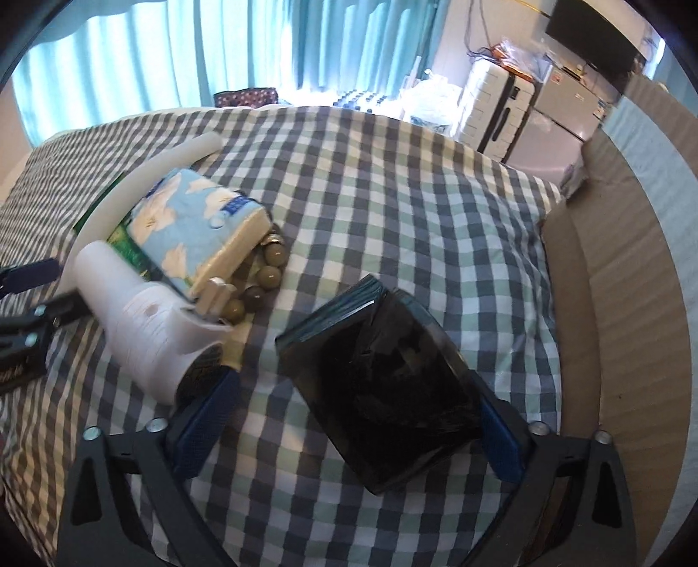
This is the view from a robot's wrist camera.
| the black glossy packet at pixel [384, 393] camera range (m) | 0.077 |
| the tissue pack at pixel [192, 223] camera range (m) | 0.105 |
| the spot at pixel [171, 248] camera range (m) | 0.102 |
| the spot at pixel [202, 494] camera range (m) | 0.077 |
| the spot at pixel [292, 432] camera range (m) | 0.095 |
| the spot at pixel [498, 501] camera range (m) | 0.077 |
